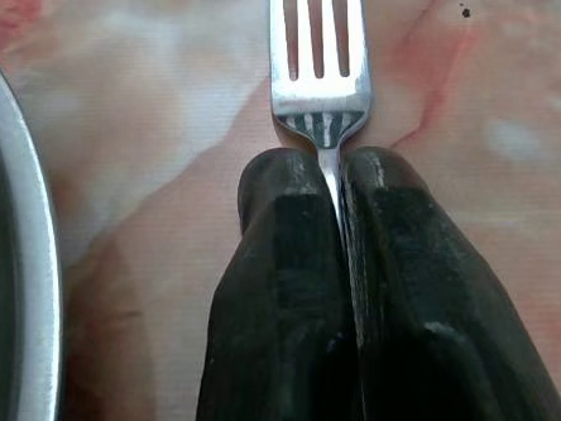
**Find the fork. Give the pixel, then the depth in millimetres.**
(321, 99), 111 mm

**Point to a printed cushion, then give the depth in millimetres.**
I can't tell, because I don't see any printed cushion.

